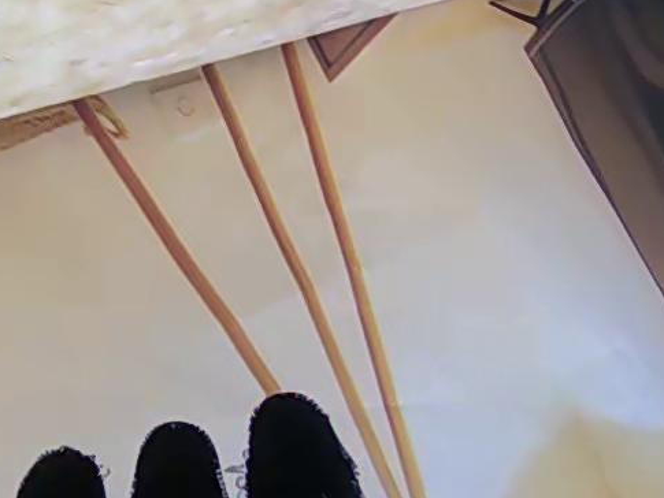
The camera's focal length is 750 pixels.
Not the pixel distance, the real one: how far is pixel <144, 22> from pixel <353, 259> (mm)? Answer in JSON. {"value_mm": 251}
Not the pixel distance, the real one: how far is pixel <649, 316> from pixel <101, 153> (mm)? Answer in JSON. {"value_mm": 482}
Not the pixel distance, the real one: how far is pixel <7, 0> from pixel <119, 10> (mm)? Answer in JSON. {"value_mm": 76}
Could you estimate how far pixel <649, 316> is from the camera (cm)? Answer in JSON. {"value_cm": 69.3}
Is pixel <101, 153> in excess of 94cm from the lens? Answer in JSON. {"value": false}
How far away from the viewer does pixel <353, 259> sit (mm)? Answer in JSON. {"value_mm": 581}
